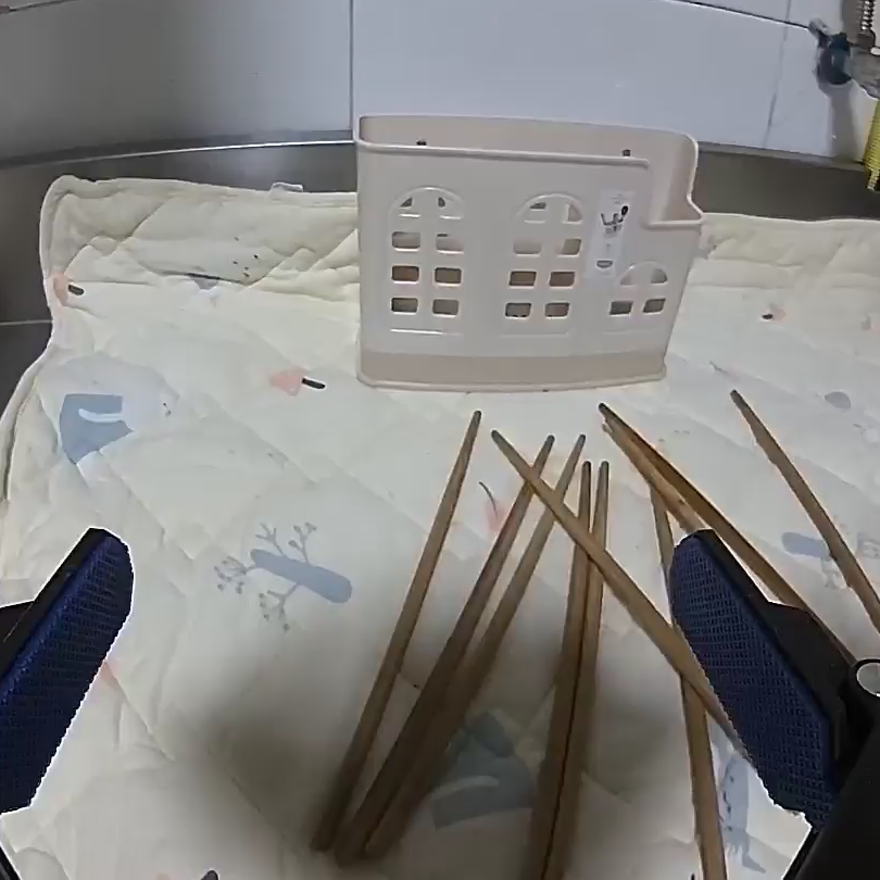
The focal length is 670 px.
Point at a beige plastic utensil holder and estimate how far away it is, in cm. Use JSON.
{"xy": [518, 264], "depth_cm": 34.0}
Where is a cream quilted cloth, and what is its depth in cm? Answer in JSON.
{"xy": [198, 427], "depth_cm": 34.5}
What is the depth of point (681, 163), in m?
0.36
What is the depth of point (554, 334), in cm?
36.6
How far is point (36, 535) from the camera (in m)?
0.27
